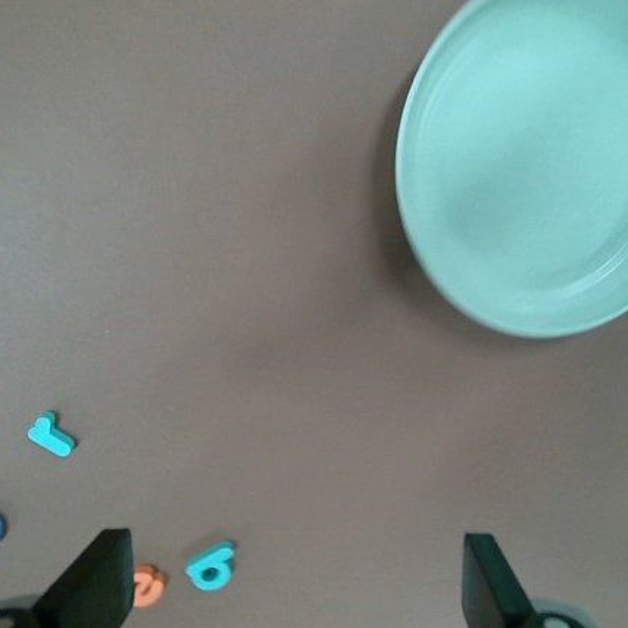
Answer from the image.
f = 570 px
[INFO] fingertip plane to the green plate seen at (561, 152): 18.8 cm.
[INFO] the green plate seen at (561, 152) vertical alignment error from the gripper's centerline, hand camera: 14.9 cm up.
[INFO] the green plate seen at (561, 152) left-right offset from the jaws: 14.3 cm to the right.
